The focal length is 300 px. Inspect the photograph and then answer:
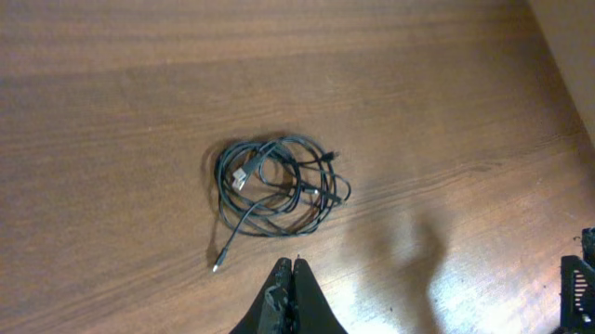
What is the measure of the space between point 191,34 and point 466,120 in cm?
52.7

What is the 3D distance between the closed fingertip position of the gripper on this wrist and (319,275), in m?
0.331

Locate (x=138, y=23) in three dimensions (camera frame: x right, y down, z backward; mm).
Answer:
(-210, -189, -392)

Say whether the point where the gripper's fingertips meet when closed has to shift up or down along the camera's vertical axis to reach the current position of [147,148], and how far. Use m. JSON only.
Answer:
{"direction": "up", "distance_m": 0.056}

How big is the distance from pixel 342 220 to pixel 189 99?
0.883 feet

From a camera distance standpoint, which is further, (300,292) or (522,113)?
(522,113)

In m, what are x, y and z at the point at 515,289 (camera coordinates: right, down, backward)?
(0.395, 0.223, -0.543)

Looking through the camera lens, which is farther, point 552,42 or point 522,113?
point 552,42

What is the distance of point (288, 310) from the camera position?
6.2 centimetres

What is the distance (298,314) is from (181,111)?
373 millimetres

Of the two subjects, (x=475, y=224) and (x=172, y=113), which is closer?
(x=172, y=113)

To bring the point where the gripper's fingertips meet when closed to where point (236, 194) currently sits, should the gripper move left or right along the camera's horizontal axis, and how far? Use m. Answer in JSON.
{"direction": "left", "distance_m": 0.076}

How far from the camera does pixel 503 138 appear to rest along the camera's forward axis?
0.634 meters

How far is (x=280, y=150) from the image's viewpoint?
0.415m

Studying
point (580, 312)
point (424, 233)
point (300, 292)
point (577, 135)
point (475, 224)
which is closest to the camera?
point (300, 292)

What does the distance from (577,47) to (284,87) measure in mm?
823

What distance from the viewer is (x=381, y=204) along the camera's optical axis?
1.549 feet

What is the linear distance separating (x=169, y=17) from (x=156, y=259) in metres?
0.319

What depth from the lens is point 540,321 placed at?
0.548 meters

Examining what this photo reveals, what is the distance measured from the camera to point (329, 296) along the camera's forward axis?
405 mm

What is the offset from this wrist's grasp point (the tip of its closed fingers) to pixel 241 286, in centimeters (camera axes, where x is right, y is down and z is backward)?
(-6.8, 11.0, -27.0)

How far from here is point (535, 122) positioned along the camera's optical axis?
27.42 inches

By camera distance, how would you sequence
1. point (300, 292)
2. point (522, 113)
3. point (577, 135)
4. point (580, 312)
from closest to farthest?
point (300, 292) → point (580, 312) → point (522, 113) → point (577, 135)

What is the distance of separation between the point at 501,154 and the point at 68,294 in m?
0.741

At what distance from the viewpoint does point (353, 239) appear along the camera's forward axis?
43.9cm

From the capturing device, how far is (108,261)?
31.9 cm

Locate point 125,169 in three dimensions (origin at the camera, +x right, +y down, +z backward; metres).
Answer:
(-0.200, 0.002, -0.346)
